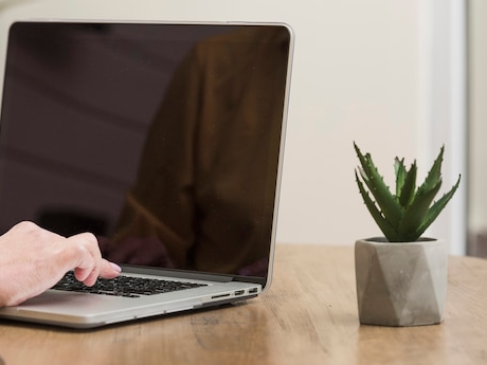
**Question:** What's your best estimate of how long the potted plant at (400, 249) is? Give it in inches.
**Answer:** 5.4 in

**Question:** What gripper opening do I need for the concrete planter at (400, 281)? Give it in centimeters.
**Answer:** 7.4 cm

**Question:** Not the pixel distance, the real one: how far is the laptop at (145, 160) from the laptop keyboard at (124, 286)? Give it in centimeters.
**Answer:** 17.5 cm

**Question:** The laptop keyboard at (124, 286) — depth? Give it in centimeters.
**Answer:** 138.3 cm

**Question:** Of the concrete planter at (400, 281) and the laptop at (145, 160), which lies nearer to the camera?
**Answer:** the concrete planter

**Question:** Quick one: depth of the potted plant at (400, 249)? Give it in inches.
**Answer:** 48.6 in

